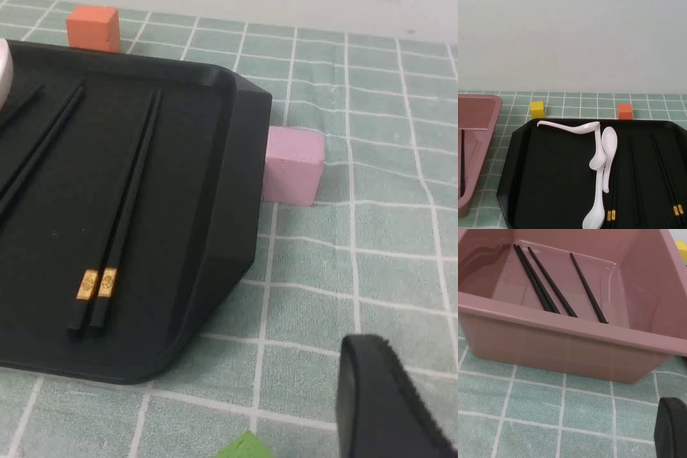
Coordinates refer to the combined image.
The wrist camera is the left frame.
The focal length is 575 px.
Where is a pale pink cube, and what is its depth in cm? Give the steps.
Location: (293, 166)
Edges: (290, 204), (298, 128)
Apparent size = sqrt((298 - 290)^2 + (204 - 128)^2) = 76 px
Actual size ≈ 4.9 cm
Depth = focal length * actual size / apparent size = 575 * 4.9 / 76 = 37.1 cm
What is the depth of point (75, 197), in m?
0.350
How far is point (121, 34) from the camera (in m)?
0.545
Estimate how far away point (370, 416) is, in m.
0.090
